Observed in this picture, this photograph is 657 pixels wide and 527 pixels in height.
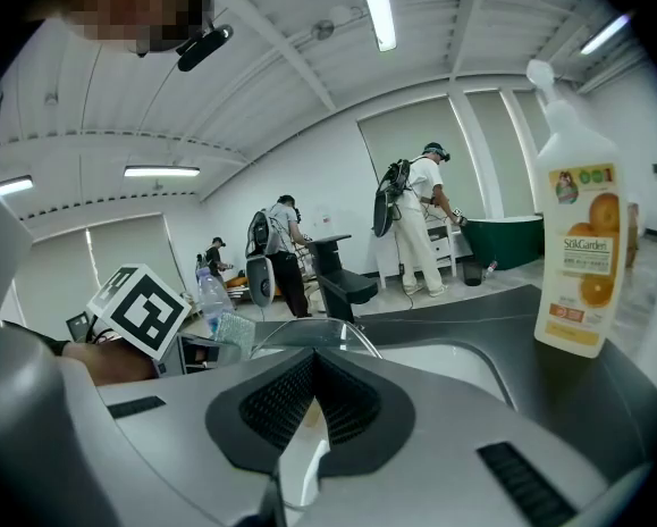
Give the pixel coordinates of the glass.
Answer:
[306, 335]

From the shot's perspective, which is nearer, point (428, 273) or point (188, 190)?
point (428, 273)

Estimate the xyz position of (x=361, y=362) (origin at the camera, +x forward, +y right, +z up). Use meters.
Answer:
(0.083, 0.018, -0.053)

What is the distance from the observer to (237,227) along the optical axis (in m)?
3.164

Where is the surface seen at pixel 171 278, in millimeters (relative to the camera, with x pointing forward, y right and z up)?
(2799, -3276, -326)

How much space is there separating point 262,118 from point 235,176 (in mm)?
1422

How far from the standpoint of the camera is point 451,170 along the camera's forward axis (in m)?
1.949

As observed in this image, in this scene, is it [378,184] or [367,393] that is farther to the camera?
[378,184]

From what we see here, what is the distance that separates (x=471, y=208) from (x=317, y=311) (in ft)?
8.303

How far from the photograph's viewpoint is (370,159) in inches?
86.31

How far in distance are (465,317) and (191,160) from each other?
3.495 meters

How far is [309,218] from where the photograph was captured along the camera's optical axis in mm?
2648

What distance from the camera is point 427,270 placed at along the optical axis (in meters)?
1.556

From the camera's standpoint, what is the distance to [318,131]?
2.260 metres

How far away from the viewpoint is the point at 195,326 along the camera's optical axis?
7.816 ft

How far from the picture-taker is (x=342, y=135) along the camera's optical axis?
2197mm

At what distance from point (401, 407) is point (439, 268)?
251.7 cm

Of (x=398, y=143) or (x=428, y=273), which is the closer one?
(x=428, y=273)
